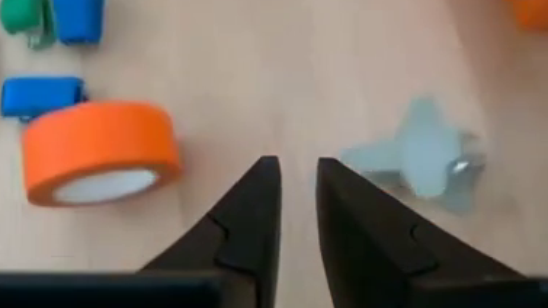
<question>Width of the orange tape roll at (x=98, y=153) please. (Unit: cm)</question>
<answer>Probably around 5.8cm.</answer>
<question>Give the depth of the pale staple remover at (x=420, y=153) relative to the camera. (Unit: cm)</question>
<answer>It's 18.4cm away.</answer>
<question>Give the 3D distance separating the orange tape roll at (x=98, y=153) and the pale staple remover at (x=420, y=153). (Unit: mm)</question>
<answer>They're about 121mm apart.</answer>
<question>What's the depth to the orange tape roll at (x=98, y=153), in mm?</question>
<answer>I'd estimate 166mm.</answer>
